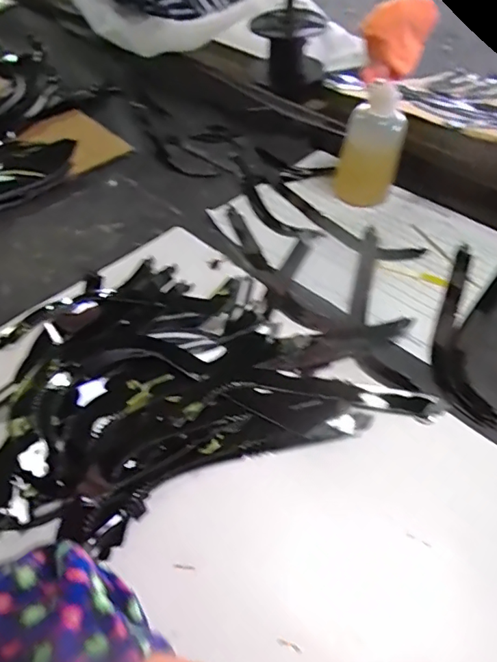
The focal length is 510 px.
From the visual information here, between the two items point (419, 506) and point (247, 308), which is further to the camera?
point (247, 308)

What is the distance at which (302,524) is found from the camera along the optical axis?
343 millimetres

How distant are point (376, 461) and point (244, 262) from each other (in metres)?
0.235

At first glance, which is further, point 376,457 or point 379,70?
point 379,70

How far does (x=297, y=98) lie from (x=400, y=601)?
1.900ft

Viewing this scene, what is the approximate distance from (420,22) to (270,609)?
0.499 metres

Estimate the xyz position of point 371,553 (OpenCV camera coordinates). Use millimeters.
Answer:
(79, 143, 328)

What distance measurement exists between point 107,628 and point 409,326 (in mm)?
344

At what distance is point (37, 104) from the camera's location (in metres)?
0.696

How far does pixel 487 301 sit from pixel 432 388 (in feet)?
0.421

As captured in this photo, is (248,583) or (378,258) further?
(378,258)

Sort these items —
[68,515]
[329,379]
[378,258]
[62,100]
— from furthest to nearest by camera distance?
[62,100]
[378,258]
[329,379]
[68,515]

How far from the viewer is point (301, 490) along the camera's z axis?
0.357 metres

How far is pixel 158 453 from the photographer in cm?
36.6

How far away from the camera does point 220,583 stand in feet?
1.038

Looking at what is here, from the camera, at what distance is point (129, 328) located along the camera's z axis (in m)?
0.424

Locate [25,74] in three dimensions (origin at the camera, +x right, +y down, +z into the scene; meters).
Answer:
(-0.327, -0.376, 0.750)

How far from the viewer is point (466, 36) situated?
889 millimetres

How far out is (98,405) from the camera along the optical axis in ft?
1.227

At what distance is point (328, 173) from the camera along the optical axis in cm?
61.6

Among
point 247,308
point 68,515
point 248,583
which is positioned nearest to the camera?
point 248,583

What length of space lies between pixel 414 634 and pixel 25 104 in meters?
0.734

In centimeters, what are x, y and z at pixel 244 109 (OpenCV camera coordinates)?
(-0.6, -30.9, 71.5)
